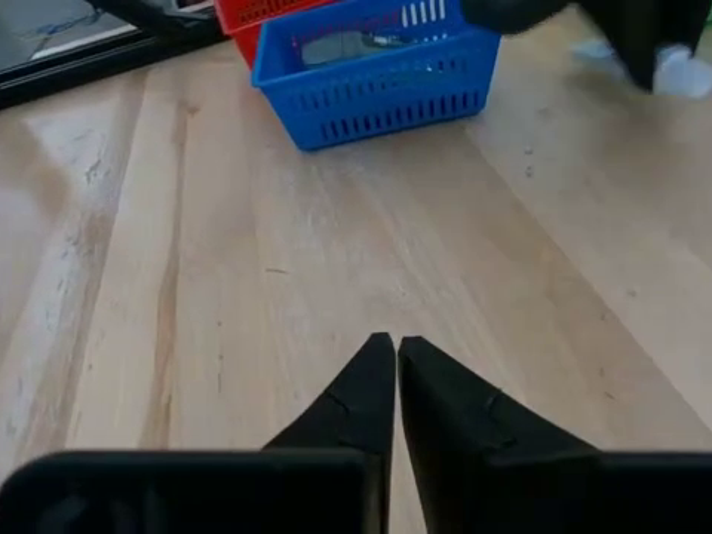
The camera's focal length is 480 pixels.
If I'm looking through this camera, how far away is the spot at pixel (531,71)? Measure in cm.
The depth is 34.3cm.

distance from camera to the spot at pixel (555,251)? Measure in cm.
About 22.3cm from the camera.

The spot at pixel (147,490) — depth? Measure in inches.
The depth is 1.4in.

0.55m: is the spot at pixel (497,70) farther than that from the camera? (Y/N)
N

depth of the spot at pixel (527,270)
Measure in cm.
I'd say 21.9cm.

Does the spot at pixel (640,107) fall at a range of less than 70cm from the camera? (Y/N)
Y

